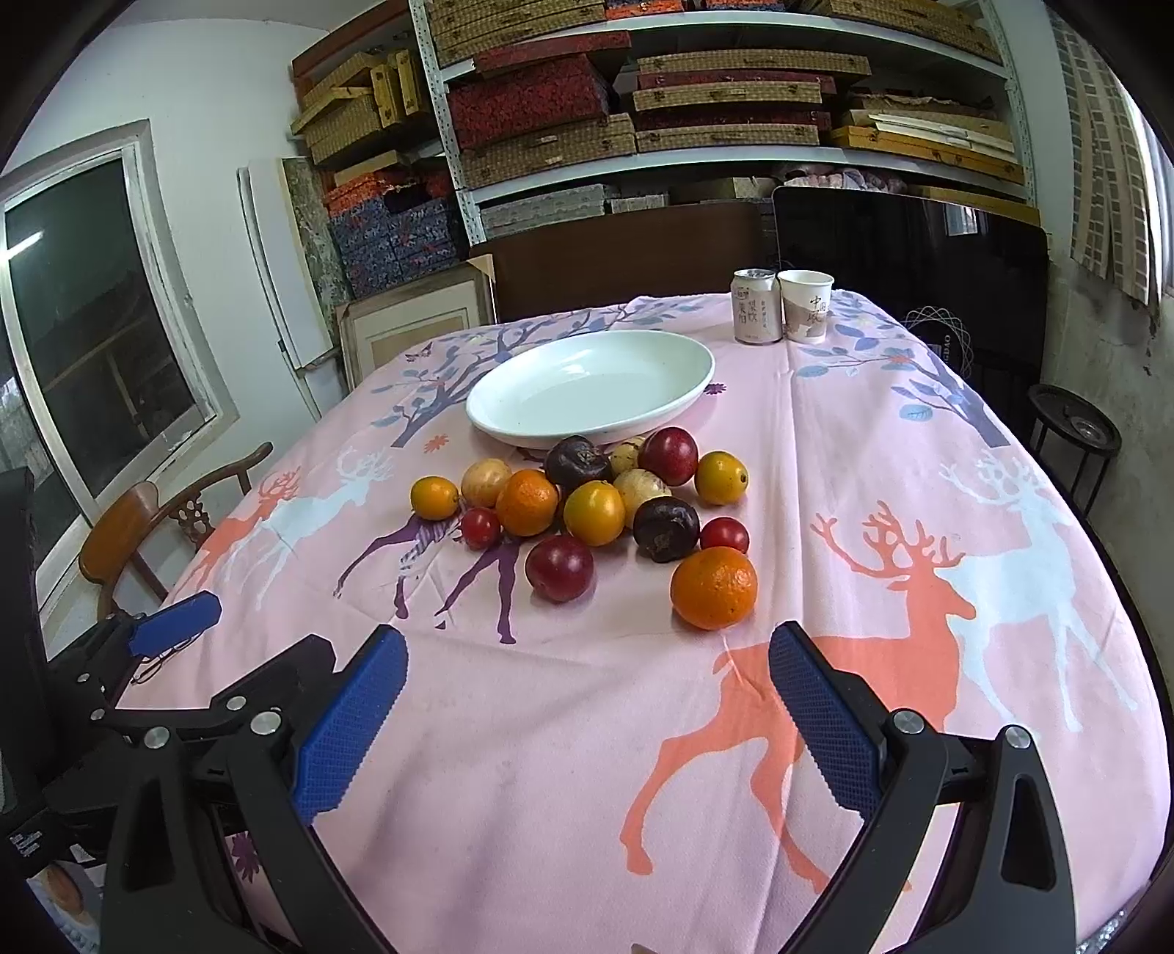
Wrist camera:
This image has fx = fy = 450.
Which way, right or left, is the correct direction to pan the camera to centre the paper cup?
Right.

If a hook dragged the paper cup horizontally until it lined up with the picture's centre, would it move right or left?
Left.

